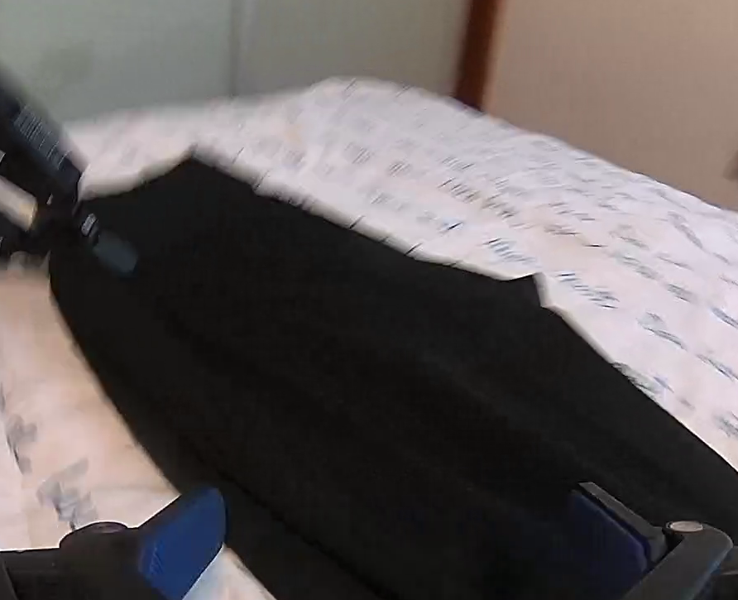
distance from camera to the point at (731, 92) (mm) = 1149
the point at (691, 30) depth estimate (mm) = 1162
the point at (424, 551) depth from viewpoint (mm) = 185
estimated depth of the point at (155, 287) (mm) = 301
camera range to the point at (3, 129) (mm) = 221
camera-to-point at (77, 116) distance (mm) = 819
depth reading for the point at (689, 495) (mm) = 214
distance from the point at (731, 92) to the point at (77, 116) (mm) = 1292
